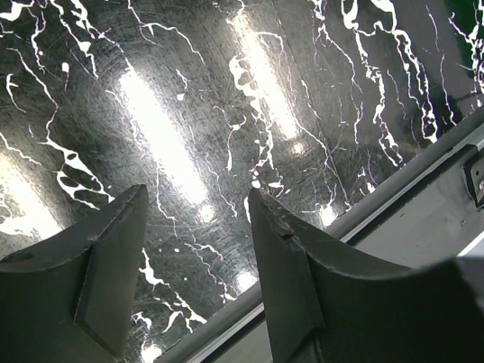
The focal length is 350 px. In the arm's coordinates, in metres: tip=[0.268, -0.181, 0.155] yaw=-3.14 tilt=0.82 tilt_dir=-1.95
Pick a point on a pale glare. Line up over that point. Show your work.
Pale glare: pixel (169, 153)
Where the gripper would land: (132, 152)
Gap right in the picture ≈ 0.030 m
Gap up in the picture ≈ -0.002 m
Picture right, in the arm's axes = (cos(yaw), sin(yaw)) = (cos(-3.14), sin(-3.14)) = (-1.000, -0.002)
Picture up, in the arm's axes = (-sin(yaw), cos(yaw)) = (0.002, -1.000)
Move = gap right × picture right + gap up × picture up = 0.030 × (-1.000, -0.002) + (-0.002) × (0.002, -1.000) = (-0.030, 0.002) m
Goal = tip + move = (0.268, -0.181) + (-0.030, 0.002) = (0.238, -0.179) m
Length of the move = √((-0.030)² + 0.002²) = 0.030 m
Already lined up (within 0.02 m)? 0.030 ≥ 0.02, so no
